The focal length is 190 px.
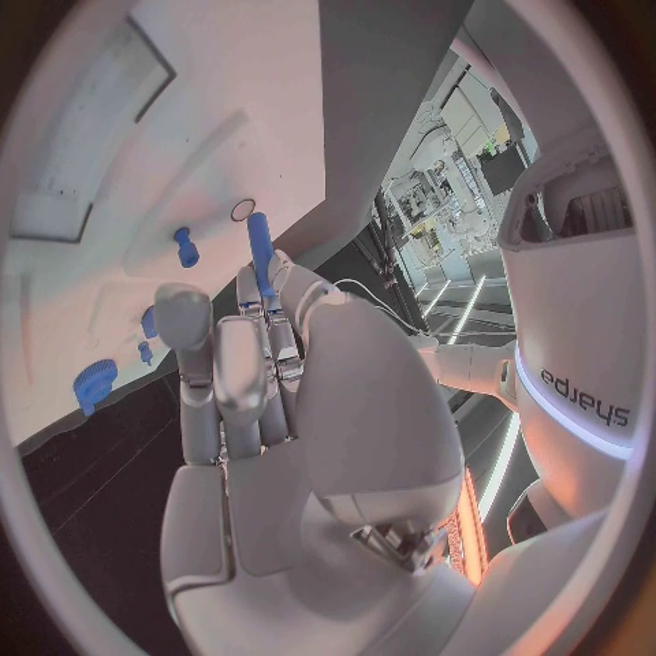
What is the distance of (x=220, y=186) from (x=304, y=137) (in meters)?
0.069

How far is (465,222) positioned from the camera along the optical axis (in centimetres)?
208.0

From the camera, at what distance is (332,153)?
0.152 metres

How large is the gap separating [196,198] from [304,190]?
12.1cm

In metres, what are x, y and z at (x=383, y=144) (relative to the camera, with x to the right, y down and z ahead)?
(0.079, -0.189, 0.185)

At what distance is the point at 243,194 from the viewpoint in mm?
121

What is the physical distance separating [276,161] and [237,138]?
43 millimetres

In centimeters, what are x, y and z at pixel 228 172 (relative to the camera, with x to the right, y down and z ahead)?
(-6.0, -8.0, 9.4)

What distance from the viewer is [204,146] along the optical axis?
0.219ft

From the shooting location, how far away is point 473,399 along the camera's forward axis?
8.786 ft

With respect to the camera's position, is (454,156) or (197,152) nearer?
(197,152)

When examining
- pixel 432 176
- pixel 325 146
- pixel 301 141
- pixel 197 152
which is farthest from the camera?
pixel 432 176

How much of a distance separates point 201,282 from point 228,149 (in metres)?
0.136

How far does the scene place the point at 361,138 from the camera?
0.505 ft

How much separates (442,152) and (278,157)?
8.379 feet

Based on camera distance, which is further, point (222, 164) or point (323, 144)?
point (323, 144)

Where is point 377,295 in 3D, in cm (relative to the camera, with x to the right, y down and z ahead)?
(21.6, -9.6, 68.7)

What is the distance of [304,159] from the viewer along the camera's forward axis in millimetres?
134

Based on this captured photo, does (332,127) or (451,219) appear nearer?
(332,127)

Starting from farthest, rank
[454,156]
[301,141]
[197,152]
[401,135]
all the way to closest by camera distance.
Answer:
[454,156] → [401,135] → [301,141] → [197,152]

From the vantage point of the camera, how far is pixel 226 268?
199 mm

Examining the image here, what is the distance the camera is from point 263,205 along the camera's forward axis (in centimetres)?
15.1

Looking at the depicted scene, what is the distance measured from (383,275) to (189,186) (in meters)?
0.686
